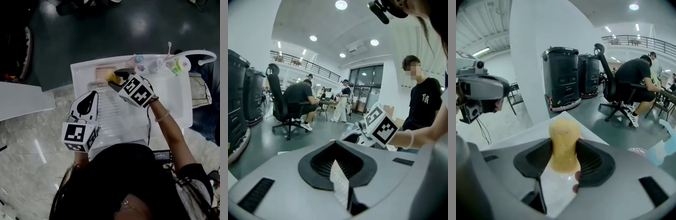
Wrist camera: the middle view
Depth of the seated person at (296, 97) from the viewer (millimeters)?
873 mm.
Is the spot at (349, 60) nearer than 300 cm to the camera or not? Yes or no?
No.
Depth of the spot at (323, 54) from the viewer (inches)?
190.0 in.
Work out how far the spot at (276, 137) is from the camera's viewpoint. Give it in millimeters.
749 mm.
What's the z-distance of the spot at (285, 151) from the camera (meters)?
0.616 m.
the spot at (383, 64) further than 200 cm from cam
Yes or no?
Yes.
